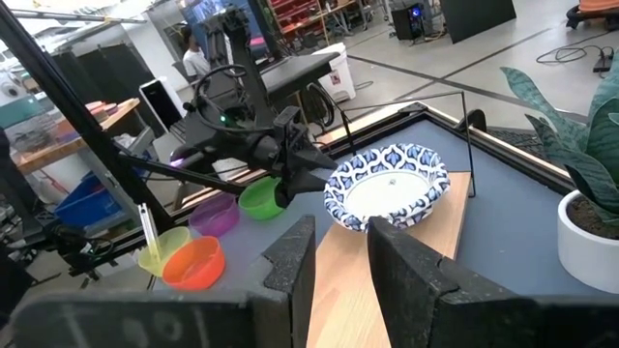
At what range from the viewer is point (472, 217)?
0.514 m

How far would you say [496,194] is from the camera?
1.758 ft

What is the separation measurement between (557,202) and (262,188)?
58.9 centimetres

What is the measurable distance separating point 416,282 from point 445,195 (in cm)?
49.3

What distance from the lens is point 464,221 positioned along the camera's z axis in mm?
512

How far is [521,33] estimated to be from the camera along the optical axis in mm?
4379

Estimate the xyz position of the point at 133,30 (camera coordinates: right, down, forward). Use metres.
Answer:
(-2.658, -2.206, 4.650)

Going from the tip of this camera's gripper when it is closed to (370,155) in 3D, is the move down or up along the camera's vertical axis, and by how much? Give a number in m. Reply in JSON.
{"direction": "up", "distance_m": 0.063}

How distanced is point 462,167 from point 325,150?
381mm

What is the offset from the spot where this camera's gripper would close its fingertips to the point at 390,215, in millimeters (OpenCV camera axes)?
(98, 32, 332)

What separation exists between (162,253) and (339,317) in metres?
0.496

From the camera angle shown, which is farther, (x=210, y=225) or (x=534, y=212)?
(x=210, y=225)

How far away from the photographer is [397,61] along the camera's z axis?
17.196ft

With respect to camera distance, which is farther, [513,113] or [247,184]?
[513,113]

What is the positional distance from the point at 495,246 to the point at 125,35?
559.7 centimetres

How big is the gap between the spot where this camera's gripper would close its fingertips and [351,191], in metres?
0.466

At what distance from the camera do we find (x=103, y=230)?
2.680 metres

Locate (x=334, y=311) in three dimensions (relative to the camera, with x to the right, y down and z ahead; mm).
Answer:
(28, 173, 408)

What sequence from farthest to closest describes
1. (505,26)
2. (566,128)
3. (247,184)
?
(505,26) → (247,184) → (566,128)

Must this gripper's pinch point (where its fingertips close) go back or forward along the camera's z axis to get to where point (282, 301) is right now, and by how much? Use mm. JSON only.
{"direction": "back", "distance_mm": 53}

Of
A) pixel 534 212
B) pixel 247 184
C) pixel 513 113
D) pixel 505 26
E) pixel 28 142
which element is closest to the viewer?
pixel 534 212

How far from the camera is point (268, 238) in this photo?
65.8cm

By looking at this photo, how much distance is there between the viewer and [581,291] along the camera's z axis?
36.1cm

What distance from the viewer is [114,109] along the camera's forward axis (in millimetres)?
3191

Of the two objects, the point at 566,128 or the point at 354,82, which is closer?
the point at 566,128

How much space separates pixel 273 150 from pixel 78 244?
26.22 inches

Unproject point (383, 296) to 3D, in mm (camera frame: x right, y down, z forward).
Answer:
(19, 32, 87)
